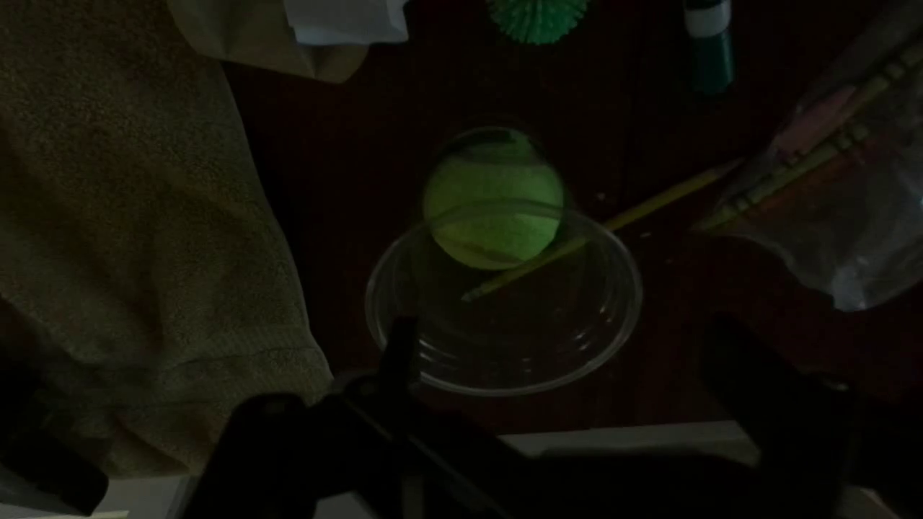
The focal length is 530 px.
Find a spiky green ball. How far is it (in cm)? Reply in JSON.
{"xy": [527, 27], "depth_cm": 19.5}
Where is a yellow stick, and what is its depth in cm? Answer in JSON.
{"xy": [709, 175], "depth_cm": 26.7}
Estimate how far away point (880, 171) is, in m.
0.238
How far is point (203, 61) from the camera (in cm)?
22.2
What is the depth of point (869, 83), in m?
0.234
